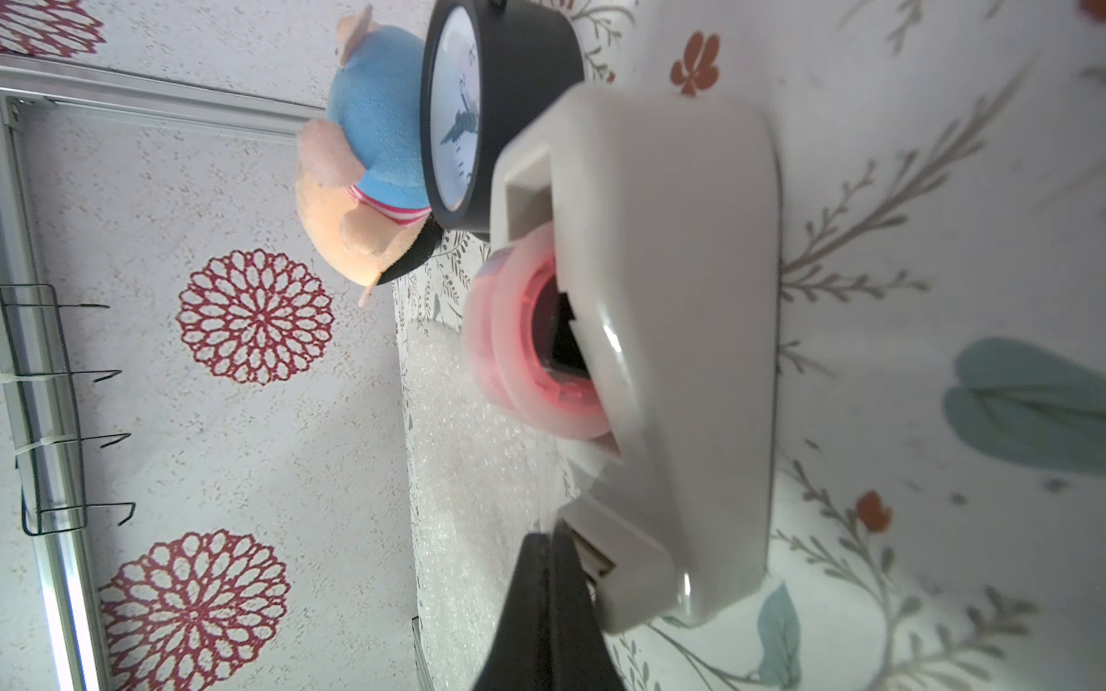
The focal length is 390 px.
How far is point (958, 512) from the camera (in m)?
0.068
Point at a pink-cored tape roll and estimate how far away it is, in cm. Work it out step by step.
Pixel: (555, 401)
Endpoints: (498, 251), (549, 432)
Apparent size = sqrt((549 - 498)**2 + (432 - 251)**2) = 188 px
Actual size ~ 4.0 cm
Distance from the camera = focal length * actual size / apparent size = 390 * 4.0 / 188 = 8.3 cm
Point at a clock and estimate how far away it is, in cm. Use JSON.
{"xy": [501, 59], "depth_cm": 13.0}
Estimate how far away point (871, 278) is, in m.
0.076
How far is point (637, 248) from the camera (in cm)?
7.4
